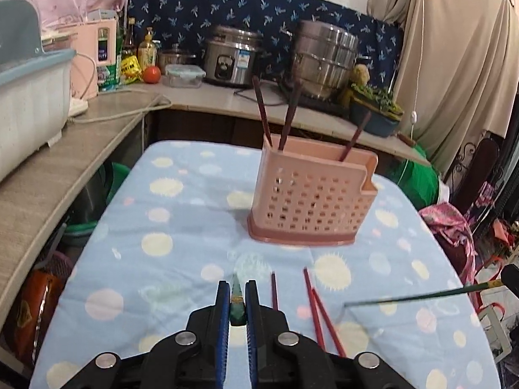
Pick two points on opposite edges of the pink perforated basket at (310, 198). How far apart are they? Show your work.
Actual span: about 16.0 cm
Opposite edges: (305, 245), (323, 142)
Span in pixels = sqrt((323 - 305)^2 + (245 - 142)^2) = 105 px
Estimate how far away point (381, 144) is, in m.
0.841
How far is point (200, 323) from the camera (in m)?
0.089
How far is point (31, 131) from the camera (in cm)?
30.2
